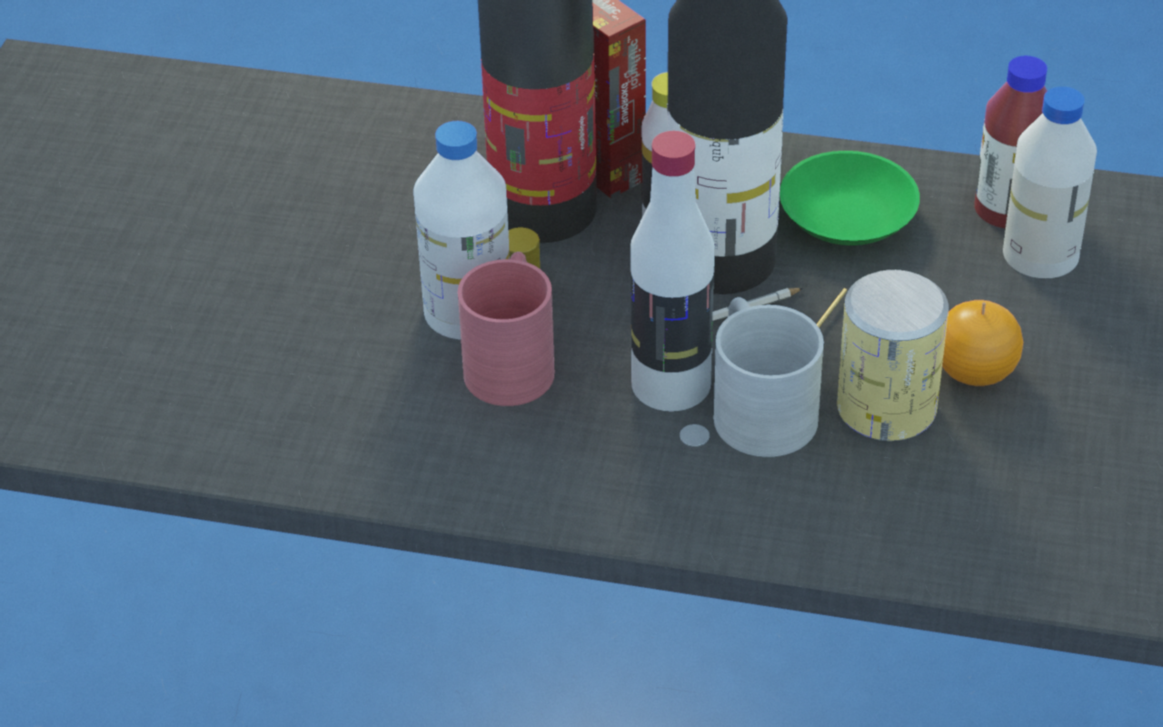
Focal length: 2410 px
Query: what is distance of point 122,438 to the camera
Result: Around 1.80 m
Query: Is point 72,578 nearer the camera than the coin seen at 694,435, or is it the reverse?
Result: The coin seen at 694,435
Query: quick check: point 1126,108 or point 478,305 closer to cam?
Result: Point 478,305
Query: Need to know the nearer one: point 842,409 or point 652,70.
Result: Point 842,409
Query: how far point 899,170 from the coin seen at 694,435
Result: Around 0.33 m
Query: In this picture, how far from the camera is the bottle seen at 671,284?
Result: Around 1.72 m
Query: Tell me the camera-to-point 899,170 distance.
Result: Around 1.97 m
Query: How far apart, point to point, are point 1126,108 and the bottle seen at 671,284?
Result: Around 1.49 m
